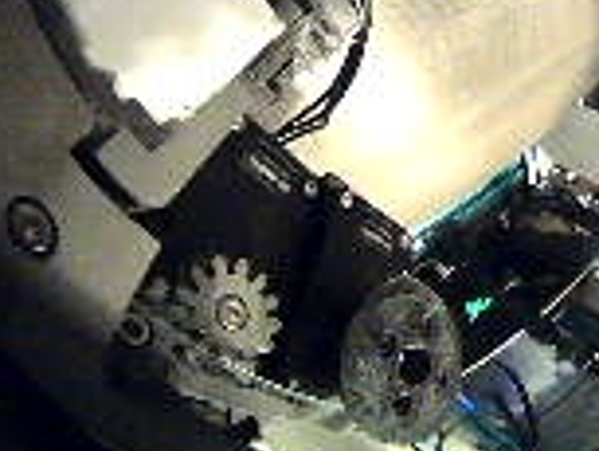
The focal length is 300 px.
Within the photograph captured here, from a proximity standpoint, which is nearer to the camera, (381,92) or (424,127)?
(381,92)

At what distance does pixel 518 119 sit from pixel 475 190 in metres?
0.07

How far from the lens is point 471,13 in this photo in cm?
12.6

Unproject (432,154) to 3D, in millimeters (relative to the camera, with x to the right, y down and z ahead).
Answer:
(88, -42, 195)

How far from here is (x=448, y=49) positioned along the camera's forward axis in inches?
5.53

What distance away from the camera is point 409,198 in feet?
0.71

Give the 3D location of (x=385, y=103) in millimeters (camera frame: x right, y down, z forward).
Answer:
(48, -66, 160)

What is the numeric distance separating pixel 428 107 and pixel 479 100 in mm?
45

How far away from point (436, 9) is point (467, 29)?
2.9 cm

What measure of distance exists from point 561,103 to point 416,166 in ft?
0.56

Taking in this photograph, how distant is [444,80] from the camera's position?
0.16 meters

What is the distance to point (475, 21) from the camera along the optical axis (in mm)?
130

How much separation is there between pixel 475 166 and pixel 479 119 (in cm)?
4.4

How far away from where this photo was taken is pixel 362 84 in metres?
0.15

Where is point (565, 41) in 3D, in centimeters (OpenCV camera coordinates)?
(22.1, -12.2, 15.3)

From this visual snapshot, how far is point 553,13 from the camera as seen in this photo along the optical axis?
0.13 m

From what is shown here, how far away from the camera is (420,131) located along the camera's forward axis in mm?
179

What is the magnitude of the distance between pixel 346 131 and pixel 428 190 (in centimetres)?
8.8

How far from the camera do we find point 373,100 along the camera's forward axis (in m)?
0.16
